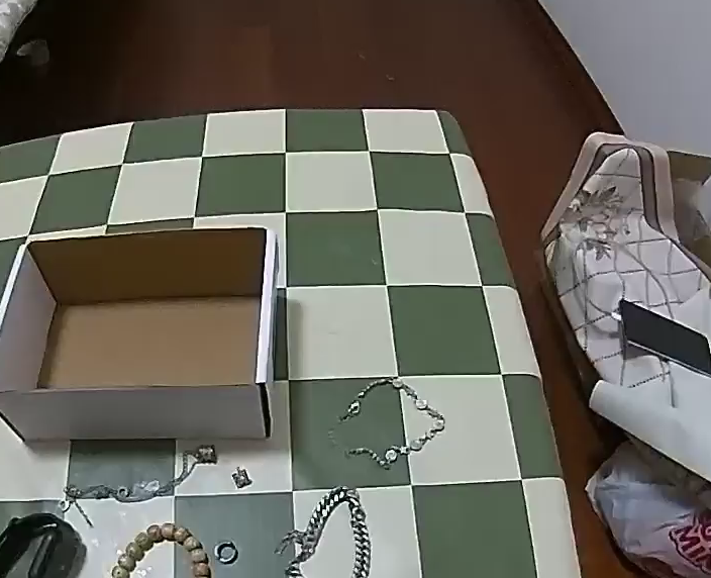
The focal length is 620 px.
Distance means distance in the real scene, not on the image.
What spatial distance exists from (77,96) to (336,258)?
1.138 m

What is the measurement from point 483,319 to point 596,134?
500mm

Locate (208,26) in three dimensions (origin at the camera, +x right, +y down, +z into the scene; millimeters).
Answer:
(-370, -707, 1509)

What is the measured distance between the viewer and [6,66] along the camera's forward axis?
1.412m

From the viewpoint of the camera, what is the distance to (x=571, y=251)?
2.660 ft

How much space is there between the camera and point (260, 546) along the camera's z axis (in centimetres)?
33.4

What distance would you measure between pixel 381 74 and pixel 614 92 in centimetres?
51.7

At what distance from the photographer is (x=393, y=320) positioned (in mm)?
437

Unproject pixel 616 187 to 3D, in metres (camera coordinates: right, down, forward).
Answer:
(0.360, -0.159, 0.821)

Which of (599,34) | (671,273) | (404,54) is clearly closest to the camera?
(671,273)

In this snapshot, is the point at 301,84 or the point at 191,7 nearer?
the point at 301,84

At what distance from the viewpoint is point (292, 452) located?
0.371 metres

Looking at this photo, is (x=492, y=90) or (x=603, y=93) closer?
(x=603, y=93)

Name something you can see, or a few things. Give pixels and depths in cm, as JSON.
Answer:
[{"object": "wood floor", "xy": [362, 23], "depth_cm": 154.8}, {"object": "phone", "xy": [667, 339], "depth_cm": 73.7}]

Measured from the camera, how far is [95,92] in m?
1.317

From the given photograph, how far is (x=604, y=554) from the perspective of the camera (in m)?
0.740

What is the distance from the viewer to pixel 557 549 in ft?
1.128

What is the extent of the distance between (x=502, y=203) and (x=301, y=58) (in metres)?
0.616
